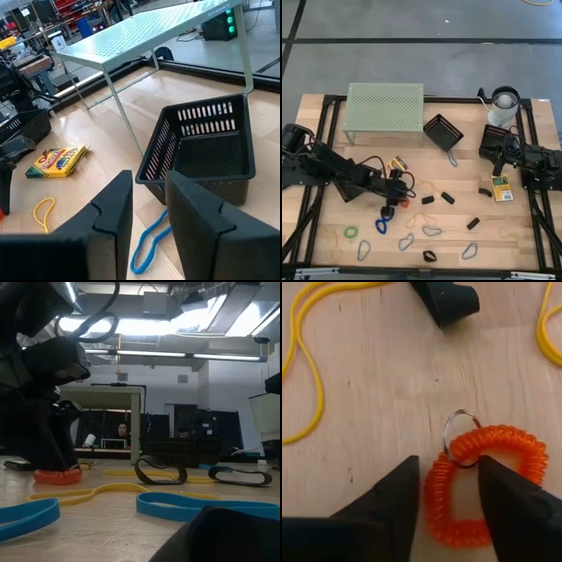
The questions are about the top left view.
Question: How far forward must the end effector still travel before its fingertips draw level with the black basket at 203,152, in cm? Roughly is fine. Just the number.
Answer: 22

Question: How far forward must the end effector still travel before its fingertips draw level with the crayon box at 58,162, in cm? Roughly is fine. Just the number.
Answer: 31

Question: gripper to the crayon box at 58,162: go left or go right?
Answer: left

Question: how much left or right till im lined up with the black basket at 203,152
Answer in cm. Roughly is fine. Just the number. Use signs: + is right.
Answer: +9

